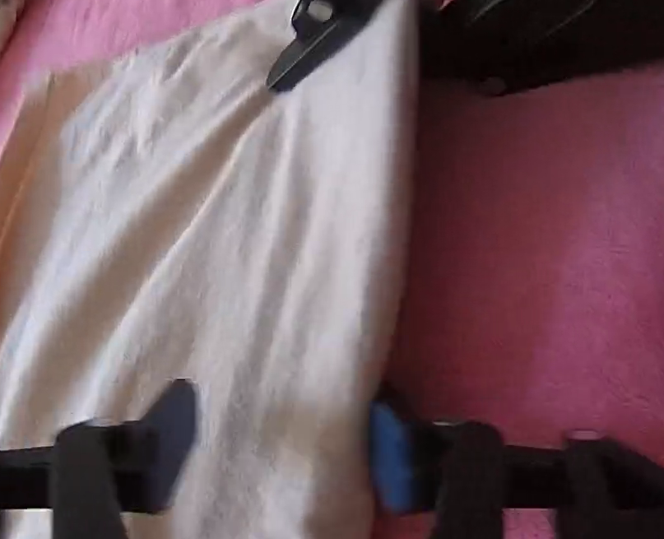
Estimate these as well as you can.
(1) Which one is more in the foreground, point (257, 102) or point (78, 11)?
Solution: Point (257, 102) is closer.
(2) Range to point (215, 230) (centimeters)?
Solution: The camera is 18.6cm from point (215, 230).
(3) Could you estimate how far point (28, 371) is from the camera (centimeters)?
Solution: The depth is 21.2cm.
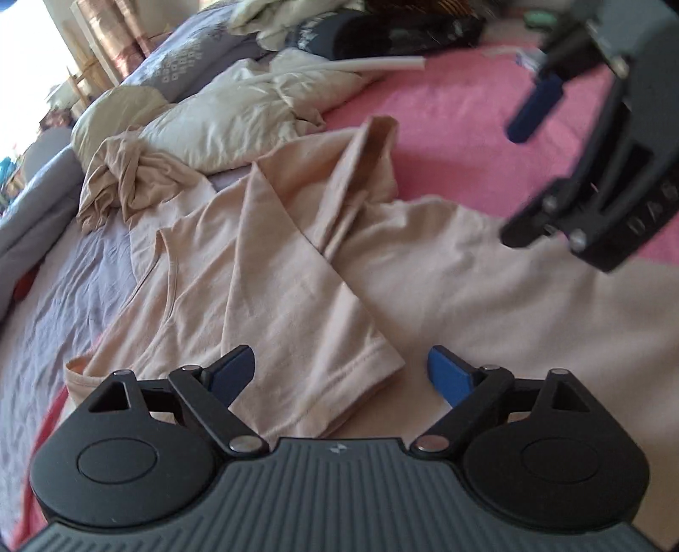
(4) Which one is more in the foreground, point (512, 317) or point (179, 172)?
Solution: Point (512, 317) is closer.
(5) Range to point (507, 379) (centimeters)?
Solution: The camera is 8.6cm from point (507, 379).
(6) Could you estimate how far point (162, 100) is from the camera (centimeters)?
Solution: The depth is 54.9cm.
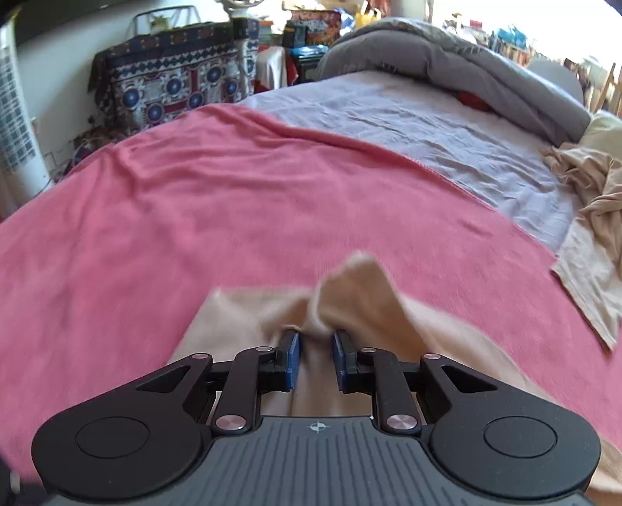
(7) Which one is more in the foreground, point (193, 81) or point (302, 287)?
Solution: Point (302, 287) is closer.
(8) Range to point (264, 73) (centimeters)?
Solution: The camera is 118.5cm from point (264, 73).
(9) Could you estimate how far point (249, 288) is from the camera (centimeters)?
Solution: The depth is 17.4cm.
